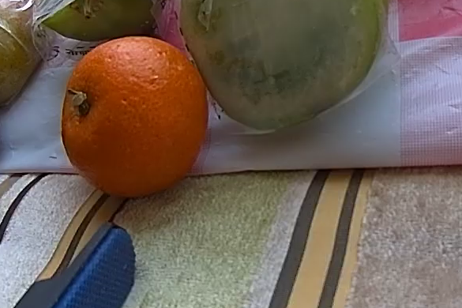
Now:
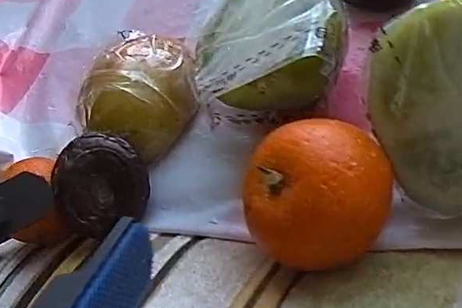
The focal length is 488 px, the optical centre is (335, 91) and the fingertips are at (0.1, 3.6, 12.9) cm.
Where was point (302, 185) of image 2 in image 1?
[104, 104]
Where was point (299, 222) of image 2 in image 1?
[105, 142]
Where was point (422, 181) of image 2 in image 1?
[234, 94]
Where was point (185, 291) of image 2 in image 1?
[24, 229]
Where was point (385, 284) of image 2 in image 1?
[203, 207]
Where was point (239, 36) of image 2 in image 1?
out of view
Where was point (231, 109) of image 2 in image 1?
[70, 41]
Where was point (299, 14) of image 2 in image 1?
out of view
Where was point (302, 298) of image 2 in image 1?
[122, 225]
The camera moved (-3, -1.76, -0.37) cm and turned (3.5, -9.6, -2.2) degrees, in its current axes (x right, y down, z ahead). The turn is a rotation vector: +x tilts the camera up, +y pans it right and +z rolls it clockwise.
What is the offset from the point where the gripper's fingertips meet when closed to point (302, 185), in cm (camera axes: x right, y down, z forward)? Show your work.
Match in image 1: (104, 104)
Lens distortion: too large to triangulate
Depth by eye ≈ 12.6 cm
Right of the camera = (x − centre x) × depth ÷ focal length = (302 − 335) × 12.6 ÷ 488 = -0.9 cm
Down from the camera = (y − centre y) × depth ÷ focal length = (185 − 91) × 12.6 ÷ 488 = 2.4 cm
From the fingertips = (right, down, depth) − fingertips = (-0.9, 2.4, 12.6) − (0.1, 3.6, 12.9) = (-1.0, -1.2, -0.3) cm
Between the fingers? maybe
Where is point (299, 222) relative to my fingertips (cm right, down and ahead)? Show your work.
Match in image 1: (105, 142)
Lens distortion: too large to triangulate
Depth by eye ≈ 12.5 cm
Right of the camera = (x − centre x) × depth ÷ focal length = (299 − 335) × 12.5 ÷ 488 = -0.9 cm
Down from the camera = (y − centre y) × depth ÷ focal length = (222 − 91) × 12.5 ÷ 488 = 3.4 cm
From the fingertips = (right, down, depth) − fingertips = (-0.9, 3.4, 12.5) − (0.1, 3.6, 12.9) = (-1.0, -0.2, -0.4) cm
Between the fingers? yes
